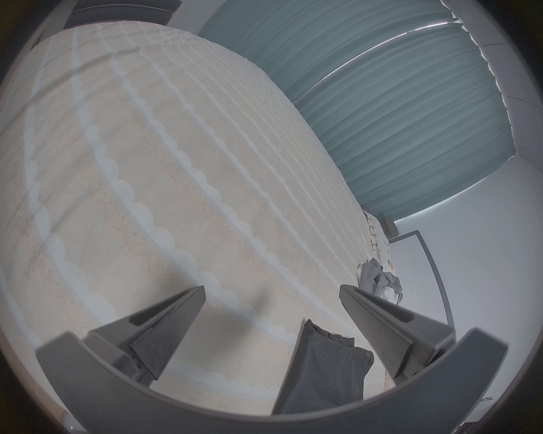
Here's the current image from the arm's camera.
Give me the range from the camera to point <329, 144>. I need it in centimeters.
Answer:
130.4 cm
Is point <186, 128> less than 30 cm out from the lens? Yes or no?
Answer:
Yes
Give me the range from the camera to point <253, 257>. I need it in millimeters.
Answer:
174 mm
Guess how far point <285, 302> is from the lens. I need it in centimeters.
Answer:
18.2 cm
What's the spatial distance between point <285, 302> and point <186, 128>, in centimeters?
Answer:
27.5 cm
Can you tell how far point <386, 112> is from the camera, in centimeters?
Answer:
92.1 cm
